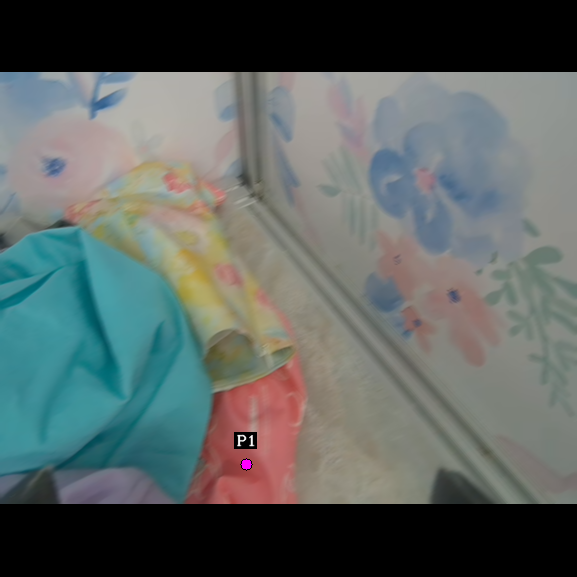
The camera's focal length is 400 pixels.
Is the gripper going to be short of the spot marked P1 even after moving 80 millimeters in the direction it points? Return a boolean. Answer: True
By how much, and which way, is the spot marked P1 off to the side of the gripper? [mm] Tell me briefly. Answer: About 4 millimeters right.
